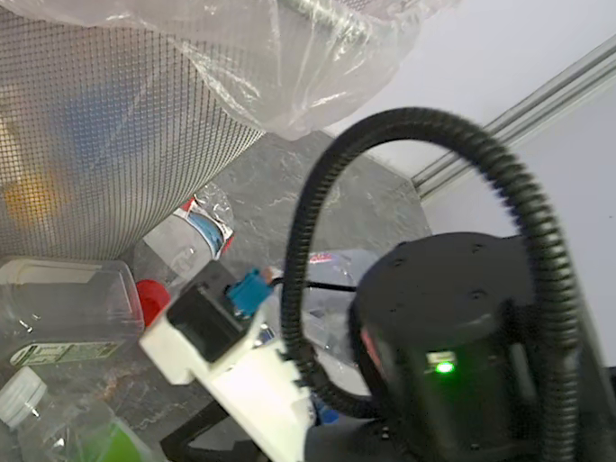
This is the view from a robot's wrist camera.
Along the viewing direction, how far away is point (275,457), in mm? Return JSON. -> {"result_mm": 278}
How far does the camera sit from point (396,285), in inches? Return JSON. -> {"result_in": 9.7}
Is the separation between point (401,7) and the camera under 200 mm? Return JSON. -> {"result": false}
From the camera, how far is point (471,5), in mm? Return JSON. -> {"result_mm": 878}
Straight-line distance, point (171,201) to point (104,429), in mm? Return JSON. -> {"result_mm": 140}
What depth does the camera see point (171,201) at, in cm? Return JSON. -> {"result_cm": 38.9}
